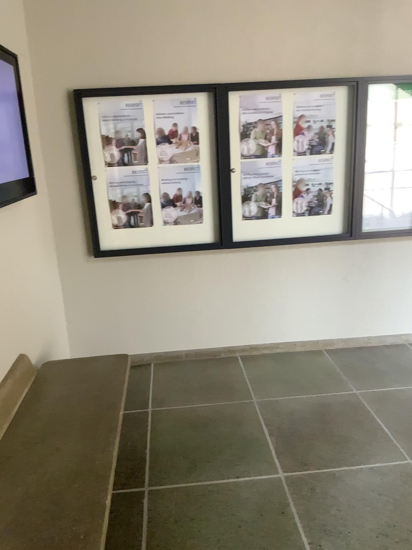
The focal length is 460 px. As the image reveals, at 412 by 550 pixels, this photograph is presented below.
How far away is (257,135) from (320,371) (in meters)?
1.73

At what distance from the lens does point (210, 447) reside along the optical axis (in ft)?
8.27

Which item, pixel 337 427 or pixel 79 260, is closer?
pixel 337 427

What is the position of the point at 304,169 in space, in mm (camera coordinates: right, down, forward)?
(717, -714, 3295)

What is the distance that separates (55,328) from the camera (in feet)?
9.98

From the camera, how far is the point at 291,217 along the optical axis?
11.1 feet

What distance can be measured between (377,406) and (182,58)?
8.38 ft

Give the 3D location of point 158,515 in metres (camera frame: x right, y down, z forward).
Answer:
(-0.21, 1.11, 2.07)

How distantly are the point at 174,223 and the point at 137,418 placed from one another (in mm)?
1365

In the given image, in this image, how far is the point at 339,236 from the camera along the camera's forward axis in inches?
136

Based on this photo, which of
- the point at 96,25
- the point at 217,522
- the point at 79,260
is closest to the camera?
the point at 217,522

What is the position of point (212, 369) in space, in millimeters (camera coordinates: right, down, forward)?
(55, 748, 3408)

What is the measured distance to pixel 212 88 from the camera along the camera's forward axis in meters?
3.09

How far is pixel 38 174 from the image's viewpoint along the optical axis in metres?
3.10

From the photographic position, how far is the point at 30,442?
189 cm

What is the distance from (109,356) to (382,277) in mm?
2177

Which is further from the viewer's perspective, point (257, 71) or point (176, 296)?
point (176, 296)

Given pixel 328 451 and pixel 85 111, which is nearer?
pixel 328 451

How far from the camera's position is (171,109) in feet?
10.2

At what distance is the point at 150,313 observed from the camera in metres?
3.49

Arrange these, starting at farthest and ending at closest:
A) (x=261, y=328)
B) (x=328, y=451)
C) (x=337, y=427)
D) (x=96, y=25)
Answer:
(x=261, y=328), (x=96, y=25), (x=337, y=427), (x=328, y=451)

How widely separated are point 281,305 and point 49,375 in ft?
6.03

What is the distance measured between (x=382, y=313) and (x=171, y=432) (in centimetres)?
197
